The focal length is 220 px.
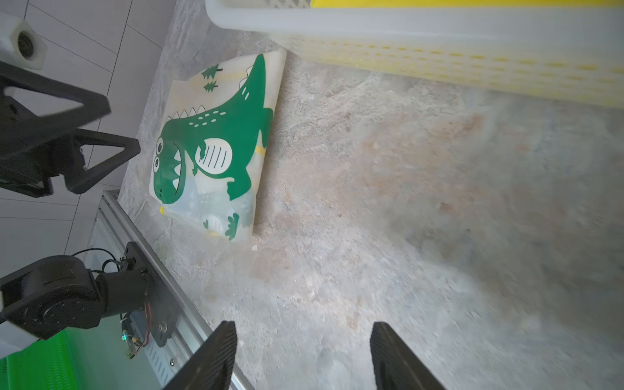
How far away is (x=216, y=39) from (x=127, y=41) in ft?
0.933

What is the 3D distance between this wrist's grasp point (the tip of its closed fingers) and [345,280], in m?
0.125

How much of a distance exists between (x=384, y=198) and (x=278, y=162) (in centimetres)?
13.4

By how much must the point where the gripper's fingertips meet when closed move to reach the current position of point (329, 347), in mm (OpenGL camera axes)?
(24, -82, -119)

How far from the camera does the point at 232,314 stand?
11.24 inches

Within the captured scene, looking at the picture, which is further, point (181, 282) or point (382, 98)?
point (181, 282)

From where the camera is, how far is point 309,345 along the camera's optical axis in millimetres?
226

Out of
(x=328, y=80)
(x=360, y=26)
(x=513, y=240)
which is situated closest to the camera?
(x=360, y=26)

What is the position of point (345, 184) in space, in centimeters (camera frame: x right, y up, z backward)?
(4.2, 1.7, -22.2)

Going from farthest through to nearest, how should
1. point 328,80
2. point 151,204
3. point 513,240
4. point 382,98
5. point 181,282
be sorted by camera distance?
point 151,204 > point 181,282 > point 328,80 > point 382,98 > point 513,240

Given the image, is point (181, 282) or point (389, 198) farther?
point (181, 282)

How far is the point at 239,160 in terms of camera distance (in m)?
0.259

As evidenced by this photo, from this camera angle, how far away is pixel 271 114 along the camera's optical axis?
257 mm

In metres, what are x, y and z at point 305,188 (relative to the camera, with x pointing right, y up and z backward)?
(0.002, 0.014, -0.246)

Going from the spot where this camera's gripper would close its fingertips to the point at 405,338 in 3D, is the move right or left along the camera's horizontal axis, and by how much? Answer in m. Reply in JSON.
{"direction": "right", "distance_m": 0.083}

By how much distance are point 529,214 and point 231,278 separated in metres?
0.304

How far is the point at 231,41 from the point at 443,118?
13.12 inches

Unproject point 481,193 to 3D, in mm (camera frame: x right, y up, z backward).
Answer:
(133, 6, -164)

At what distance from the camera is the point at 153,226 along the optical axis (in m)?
0.417

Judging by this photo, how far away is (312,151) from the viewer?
24.7 cm

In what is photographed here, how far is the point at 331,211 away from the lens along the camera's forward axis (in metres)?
0.227

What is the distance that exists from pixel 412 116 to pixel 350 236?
11.7cm

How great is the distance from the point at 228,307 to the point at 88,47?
576 millimetres

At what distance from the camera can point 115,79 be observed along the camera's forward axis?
1.633ft

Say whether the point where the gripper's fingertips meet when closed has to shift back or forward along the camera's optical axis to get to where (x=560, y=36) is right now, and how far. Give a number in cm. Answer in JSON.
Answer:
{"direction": "back", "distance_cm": 1.9}

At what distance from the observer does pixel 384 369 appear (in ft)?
0.261

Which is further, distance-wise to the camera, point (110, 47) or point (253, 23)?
point (110, 47)
